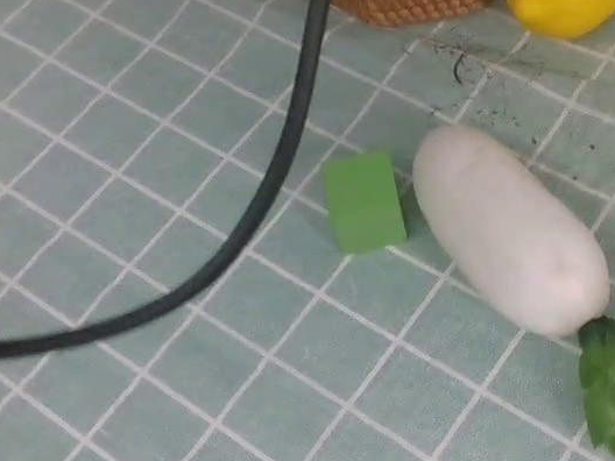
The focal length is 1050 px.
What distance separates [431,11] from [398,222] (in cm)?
14.7

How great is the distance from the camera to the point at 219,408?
507 mm

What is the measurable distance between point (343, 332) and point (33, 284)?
6.72 inches

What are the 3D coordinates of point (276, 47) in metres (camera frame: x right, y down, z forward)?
(-0.018, -0.108, 0.623)

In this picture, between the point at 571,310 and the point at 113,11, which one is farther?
the point at 113,11

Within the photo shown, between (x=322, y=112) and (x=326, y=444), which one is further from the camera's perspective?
(x=322, y=112)

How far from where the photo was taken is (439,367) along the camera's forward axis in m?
0.493

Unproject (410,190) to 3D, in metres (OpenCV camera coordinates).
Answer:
(0.054, -0.021, 0.550)

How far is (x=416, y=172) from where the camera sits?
0.527m

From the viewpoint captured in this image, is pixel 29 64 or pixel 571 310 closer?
pixel 571 310

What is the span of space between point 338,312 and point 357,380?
3.8cm

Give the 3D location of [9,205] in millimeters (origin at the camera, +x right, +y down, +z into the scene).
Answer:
(-164, -14, 602)

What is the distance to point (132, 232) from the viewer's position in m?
0.575

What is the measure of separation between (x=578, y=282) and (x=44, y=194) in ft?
0.992

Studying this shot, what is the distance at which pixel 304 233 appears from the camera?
0.549 m

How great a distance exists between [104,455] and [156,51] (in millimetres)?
253

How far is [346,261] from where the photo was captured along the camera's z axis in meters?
0.535

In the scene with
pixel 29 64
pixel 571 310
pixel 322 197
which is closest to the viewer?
pixel 571 310

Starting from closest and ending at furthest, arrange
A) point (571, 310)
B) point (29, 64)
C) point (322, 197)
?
point (571, 310), point (322, 197), point (29, 64)

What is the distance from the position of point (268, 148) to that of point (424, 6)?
120mm

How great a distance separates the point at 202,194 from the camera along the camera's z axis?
0.577 m

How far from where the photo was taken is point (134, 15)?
2.177 ft

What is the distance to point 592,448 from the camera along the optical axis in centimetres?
45.5
